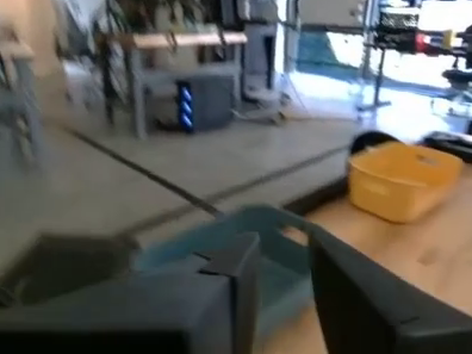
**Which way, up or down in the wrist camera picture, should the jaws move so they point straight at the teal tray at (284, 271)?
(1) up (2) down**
2

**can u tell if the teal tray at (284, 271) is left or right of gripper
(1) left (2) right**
2

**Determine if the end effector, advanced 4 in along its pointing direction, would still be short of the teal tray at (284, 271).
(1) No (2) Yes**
2

